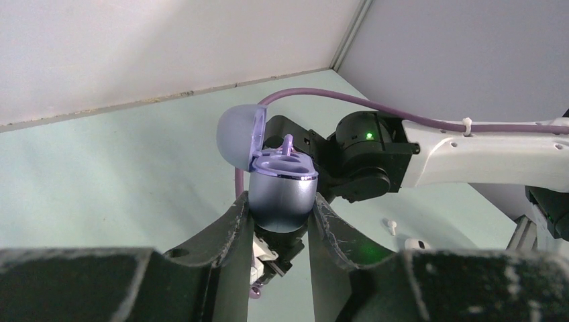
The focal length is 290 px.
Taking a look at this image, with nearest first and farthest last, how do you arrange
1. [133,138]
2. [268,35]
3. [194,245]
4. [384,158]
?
[194,245] < [384,158] < [133,138] < [268,35]

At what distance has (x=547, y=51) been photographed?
0.642m

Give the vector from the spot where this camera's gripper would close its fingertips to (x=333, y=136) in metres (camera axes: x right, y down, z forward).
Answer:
(0.055, -0.047, 0.181)

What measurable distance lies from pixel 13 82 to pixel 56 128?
0.280 feet

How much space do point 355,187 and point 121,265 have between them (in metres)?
0.268

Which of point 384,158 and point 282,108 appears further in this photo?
point 282,108

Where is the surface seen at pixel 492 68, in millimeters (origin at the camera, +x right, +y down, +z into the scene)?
(521, -233, 721)

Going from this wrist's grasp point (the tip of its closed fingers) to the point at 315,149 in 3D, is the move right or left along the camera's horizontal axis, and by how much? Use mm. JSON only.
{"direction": "right", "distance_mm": 33}

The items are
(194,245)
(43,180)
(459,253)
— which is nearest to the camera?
(459,253)

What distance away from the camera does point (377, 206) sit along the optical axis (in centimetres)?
62.3

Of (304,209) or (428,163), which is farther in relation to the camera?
(428,163)

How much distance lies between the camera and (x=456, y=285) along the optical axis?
0.031 m

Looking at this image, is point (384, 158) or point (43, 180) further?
point (43, 180)

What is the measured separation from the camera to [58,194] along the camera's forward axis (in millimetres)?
423

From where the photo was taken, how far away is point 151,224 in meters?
0.438

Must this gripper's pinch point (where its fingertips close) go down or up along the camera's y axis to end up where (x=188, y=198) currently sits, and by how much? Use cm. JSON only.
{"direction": "down", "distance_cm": 4.5}

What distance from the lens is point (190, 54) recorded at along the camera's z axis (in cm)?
62.2

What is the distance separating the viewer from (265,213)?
111 millimetres

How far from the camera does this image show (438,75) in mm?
815

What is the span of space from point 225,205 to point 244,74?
0.414 m

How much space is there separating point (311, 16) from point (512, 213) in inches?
30.62

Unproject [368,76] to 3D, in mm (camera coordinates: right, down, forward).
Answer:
(275, -287, 970)

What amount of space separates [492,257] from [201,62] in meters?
0.700

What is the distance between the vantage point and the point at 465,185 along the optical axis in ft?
2.581

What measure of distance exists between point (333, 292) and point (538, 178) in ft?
1.165

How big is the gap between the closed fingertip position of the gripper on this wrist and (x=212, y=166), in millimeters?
426

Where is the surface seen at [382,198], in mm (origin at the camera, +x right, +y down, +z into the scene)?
(215, 84, 643)
